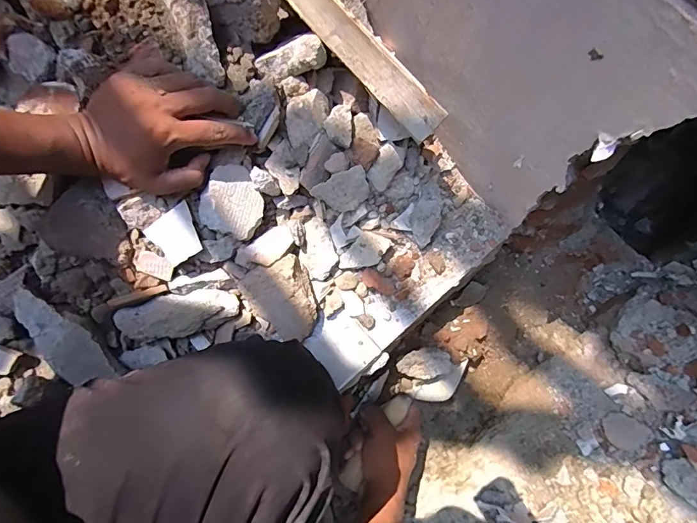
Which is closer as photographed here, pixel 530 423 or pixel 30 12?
pixel 30 12

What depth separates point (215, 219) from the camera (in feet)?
1.588

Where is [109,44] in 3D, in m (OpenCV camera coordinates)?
(-0.251, -0.228, 0.446)

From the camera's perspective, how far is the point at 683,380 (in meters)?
0.504

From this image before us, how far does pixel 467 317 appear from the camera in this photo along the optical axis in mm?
642

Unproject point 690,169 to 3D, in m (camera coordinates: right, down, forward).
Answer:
(0.604, -0.163, 0.735)

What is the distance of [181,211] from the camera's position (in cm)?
48.4

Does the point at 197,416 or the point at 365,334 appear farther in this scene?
the point at 365,334

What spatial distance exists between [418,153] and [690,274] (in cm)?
40.3

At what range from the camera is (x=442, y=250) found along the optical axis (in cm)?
56.1

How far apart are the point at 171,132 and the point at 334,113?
7.16 inches

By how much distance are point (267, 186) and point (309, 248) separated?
0.091m

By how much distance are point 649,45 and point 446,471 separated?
545 mm

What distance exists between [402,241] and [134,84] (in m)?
0.349

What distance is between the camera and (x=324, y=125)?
50.0cm

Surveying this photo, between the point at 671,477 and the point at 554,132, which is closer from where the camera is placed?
the point at 554,132

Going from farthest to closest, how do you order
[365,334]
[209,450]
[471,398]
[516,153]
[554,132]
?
[471,398]
[365,334]
[516,153]
[554,132]
[209,450]

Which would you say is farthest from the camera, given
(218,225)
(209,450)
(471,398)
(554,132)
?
(471,398)

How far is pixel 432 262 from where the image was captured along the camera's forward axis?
552mm

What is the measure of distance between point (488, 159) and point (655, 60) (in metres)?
0.234

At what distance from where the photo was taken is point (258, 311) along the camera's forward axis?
52.4 cm

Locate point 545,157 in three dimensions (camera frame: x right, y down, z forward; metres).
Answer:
(0.192, -0.102, 0.408)

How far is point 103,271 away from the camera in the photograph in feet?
1.648
